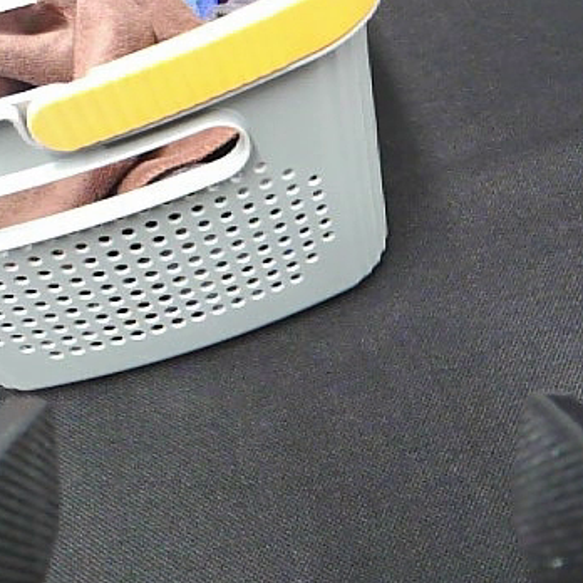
(1) Would pulling the brown towel at pixel (77, 15) to the right bring it closer to the centre of the photo?
Solution: yes
(2) Which half of the photo would a careless crop have to discard to lose the part of the brown towel at pixel (77, 15), right or left?
Solution: left
